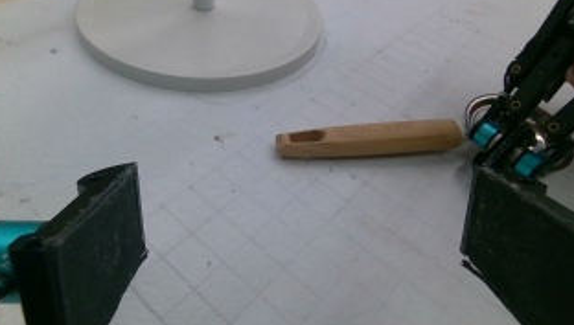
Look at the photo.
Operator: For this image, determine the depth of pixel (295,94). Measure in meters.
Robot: approximately 0.297 metres
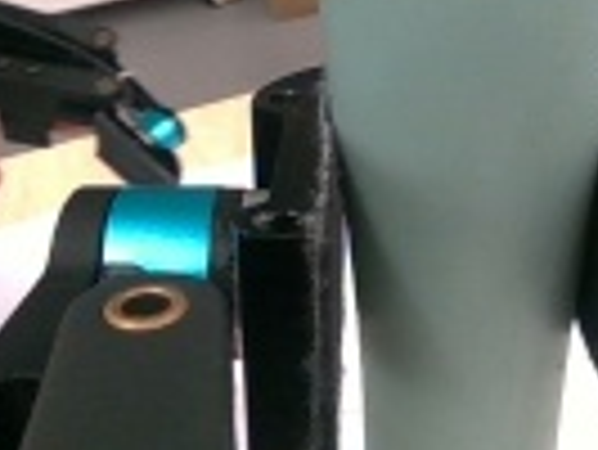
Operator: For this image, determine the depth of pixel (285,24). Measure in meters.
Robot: approximately 1.976 metres
